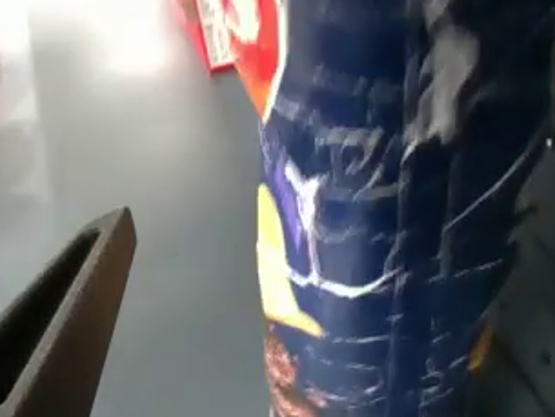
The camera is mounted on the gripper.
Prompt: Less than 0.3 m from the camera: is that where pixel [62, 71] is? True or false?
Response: False.

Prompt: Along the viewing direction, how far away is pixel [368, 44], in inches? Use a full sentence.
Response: Measured from the camera, pixel [368, 44] is 3.0 in away.

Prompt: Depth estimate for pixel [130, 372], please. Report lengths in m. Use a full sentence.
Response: The depth of pixel [130, 372] is 0.251 m.

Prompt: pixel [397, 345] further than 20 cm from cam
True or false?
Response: False.

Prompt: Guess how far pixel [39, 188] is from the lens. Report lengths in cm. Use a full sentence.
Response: The camera is separated from pixel [39, 188] by 34.1 cm.

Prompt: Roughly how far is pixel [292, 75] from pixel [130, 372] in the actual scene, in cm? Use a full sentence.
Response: A string stretched from pixel [292, 75] to pixel [130, 372] would measure 19.9 cm.

